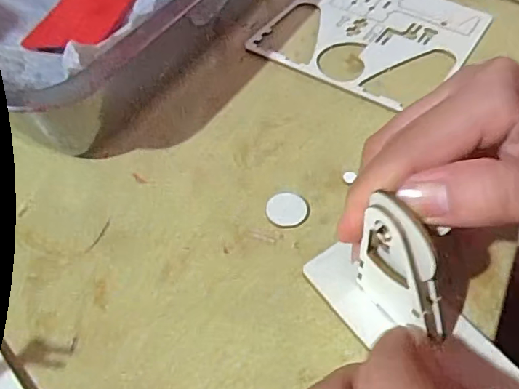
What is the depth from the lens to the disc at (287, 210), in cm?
28.0
